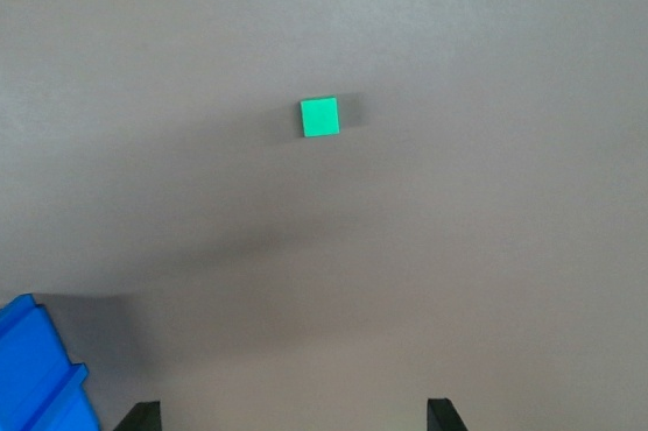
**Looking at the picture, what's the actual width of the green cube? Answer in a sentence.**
I'd put it at 3.6 centimeters.

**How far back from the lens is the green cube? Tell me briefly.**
Looks like 45.3 centimeters.

